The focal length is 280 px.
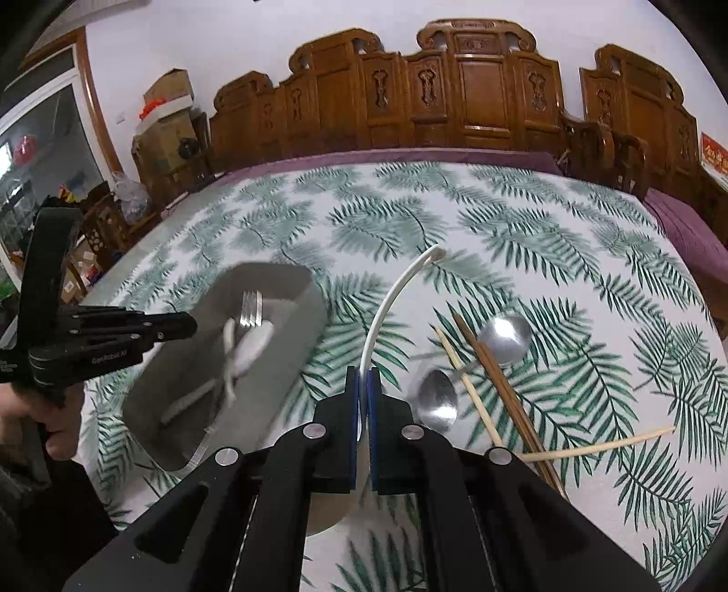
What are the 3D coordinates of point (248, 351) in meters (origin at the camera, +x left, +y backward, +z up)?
(0.105, -0.242, -0.041)

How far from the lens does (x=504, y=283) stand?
10.39 inches

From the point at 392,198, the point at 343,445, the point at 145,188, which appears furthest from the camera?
the point at 145,188

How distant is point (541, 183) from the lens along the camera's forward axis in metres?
0.426

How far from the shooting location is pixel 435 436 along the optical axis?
0.077 m

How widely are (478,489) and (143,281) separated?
643 millimetres

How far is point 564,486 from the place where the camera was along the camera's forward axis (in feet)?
0.398

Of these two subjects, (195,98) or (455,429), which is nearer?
(455,429)

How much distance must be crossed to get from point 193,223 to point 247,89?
1.302 metres

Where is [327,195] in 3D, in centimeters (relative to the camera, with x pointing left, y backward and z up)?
(6.9, -51.9, 22.0)

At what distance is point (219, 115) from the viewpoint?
140.4cm

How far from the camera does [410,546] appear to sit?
123 millimetres

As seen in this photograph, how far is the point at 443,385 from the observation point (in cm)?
18.8

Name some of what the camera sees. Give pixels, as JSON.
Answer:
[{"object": "white ladle", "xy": [391, 301]}]

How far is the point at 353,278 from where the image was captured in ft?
1.030

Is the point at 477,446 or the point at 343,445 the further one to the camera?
the point at 477,446

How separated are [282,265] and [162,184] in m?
1.842

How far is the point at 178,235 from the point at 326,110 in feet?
3.389
